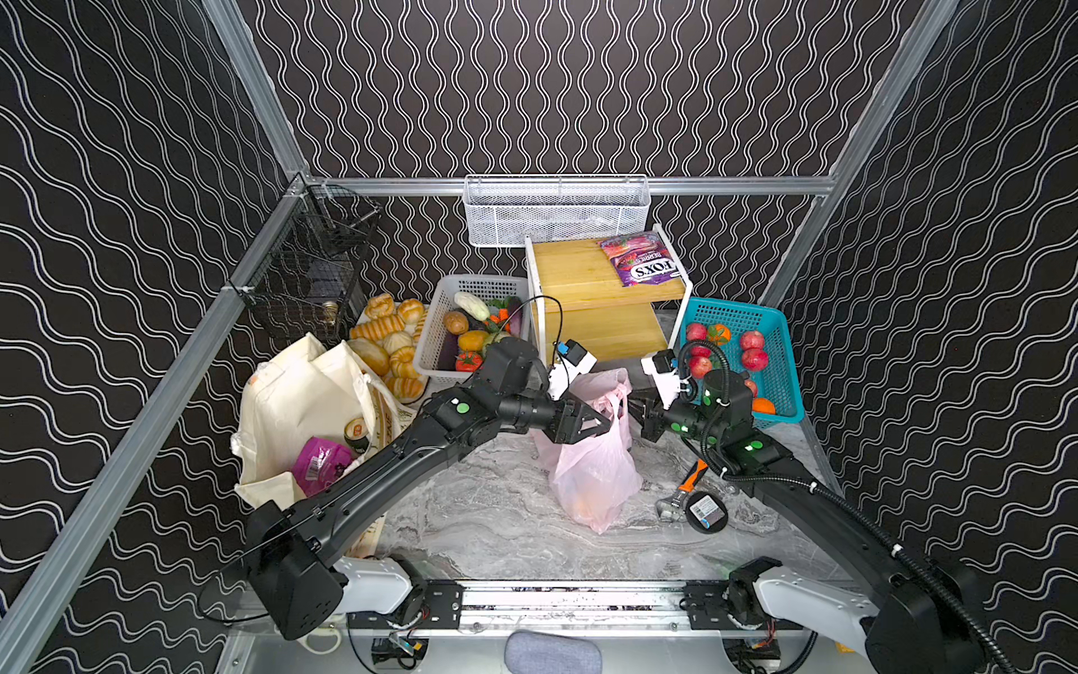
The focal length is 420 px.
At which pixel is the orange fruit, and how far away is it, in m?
(763, 405), 0.964 m
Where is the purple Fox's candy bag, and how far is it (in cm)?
(639, 259), 81.8 cm
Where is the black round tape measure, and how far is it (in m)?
(707, 514), 0.847 m
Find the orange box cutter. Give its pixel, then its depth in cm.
(690, 481), 90.1 cm
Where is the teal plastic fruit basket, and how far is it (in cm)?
(752, 341), 110.2 cm
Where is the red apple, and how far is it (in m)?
(754, 360), 1.056 m
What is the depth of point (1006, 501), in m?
0.585
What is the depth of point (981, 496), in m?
0.623
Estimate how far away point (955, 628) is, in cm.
42.5
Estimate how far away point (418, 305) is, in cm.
117.9
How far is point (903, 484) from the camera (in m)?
0.766
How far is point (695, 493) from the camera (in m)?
0.885
